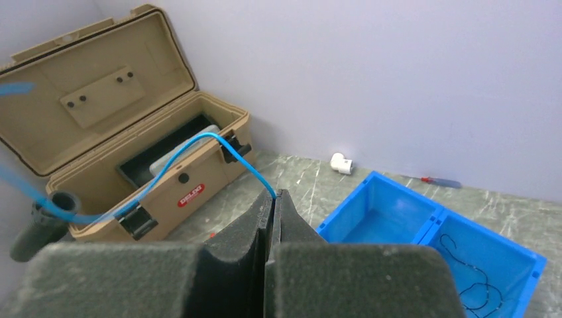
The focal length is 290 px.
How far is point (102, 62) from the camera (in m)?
0.675
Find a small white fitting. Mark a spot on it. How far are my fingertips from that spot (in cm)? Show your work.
Where the fingertips would meet: at (275, 193), depth ≈ 14.9 cm
Small white fitting: at (340, 163), depth ≈ 74.6 cm
Forward = object depth - fingertip depth = 74.6 - 14.9 = 59.7 cm
Right of the fingertips ≈ 14.6 cm
Down from the fingertips ≈ -0.2 cm
Total distance = √(forward² + right² + down²) = √(59.7² + 14.6² + (-0.2)²) = 61.5 cm
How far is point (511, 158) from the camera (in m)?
0.587
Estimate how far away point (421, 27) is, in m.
0.502
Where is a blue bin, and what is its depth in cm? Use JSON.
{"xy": [385, 214], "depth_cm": 63.5}
